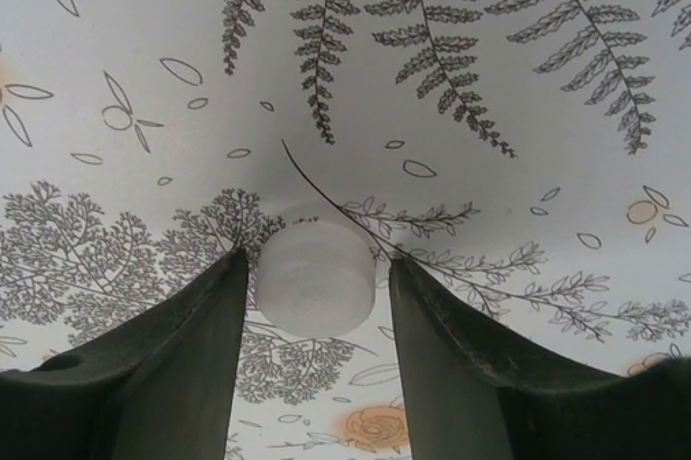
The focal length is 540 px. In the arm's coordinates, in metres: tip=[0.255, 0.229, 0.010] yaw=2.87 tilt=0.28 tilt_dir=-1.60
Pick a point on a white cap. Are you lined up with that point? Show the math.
White cap: pixel (316, 284)
Where the gripper would land: (315, 264)
Error right in the image ≈ 0.001 m
Error up in the image ≈ 0.004 m
Image right, in the arm's axes = (cos(yaw), sin(yaw)) = (cos(2.87), sin(2.87)) = (-0.963, 0.268)
Image up, in the arm's axes = (-sin(yaw), cos(yaw)) = (-0.268, -0.963)
Move = error right × image right + error up × image up = 0.001 × (-0.963, 0.268) + 0.004 × (-0.268, -0.963) = (-0.002, -0.004) m
New position = tip + move = (0.255, 0.229) + (-0.002, -0.004) = (0.253, 0.225) m
Length of the move = √((-0.002)² + (-0.004)²) = 0.004 m
Lined up (within 0.02 m)? 0.004 < 0.02, so yes
